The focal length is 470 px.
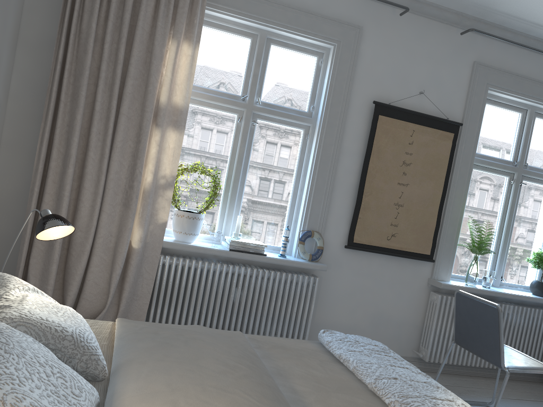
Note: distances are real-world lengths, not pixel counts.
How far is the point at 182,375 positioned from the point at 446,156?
304cm

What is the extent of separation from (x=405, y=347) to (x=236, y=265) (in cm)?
162

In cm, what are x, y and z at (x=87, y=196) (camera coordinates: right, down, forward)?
(-112, -10, 288)

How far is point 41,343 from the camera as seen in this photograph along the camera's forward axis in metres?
1.31

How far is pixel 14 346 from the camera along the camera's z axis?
1040 millimetres

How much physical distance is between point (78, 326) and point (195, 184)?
1943mm

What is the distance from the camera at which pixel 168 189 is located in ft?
9.98

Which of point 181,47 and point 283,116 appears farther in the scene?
point 283,116

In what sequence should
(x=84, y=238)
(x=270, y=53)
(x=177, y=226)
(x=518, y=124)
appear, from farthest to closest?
(x=518, y=124)
(x=270, y=53)
(x=177, y=226)
(x=84, y=238)

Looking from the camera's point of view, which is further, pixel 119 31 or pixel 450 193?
pixel 450 193

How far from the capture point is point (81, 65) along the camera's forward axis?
282cm

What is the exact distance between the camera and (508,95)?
12.7ft

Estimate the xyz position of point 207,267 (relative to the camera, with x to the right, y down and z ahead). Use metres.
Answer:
(-0.44, 0.38, 3.22)

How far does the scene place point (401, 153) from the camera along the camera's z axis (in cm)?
363

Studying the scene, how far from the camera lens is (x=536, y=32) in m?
3.70

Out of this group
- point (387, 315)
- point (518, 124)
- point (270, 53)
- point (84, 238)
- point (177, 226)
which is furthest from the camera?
point (518, 124)

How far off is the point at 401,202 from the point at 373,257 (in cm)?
49

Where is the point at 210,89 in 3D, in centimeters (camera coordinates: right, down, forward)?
(-44, -88, 337)

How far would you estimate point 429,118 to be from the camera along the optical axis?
12.0ft

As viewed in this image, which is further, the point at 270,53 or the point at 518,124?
the point at 518,124

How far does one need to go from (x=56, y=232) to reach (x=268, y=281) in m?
1.66

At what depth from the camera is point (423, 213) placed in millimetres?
3727

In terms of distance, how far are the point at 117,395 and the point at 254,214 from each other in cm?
237
